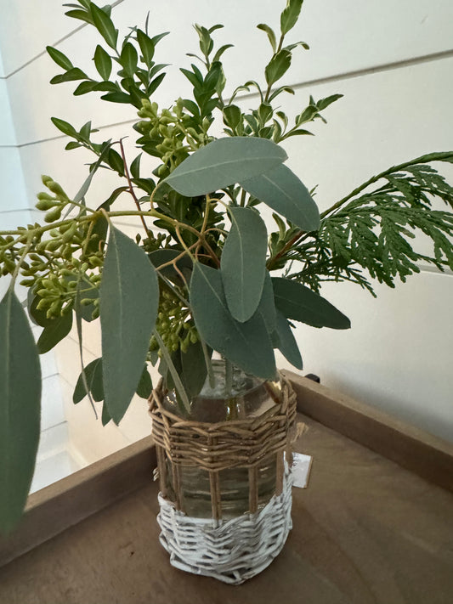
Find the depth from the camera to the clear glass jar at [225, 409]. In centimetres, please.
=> The camera is 43.8 cm from the clear glass jar at [225, 409].
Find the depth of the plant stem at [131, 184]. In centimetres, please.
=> The camera is 42.7 cm from the plant stem at [131, 184].
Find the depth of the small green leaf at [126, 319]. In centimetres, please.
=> The camera is 29.8 cm from the small green leaf at [126, 319].
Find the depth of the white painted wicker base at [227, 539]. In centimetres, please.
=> The camera is 43.5 cm from the white painted wicker base at [227, 539].
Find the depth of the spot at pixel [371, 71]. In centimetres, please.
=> The camera is 55.7 cm from the spot at pixel [371, 71].
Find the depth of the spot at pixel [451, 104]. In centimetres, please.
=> The camera is 50.7 cm from the spot at pixel [451, 104].
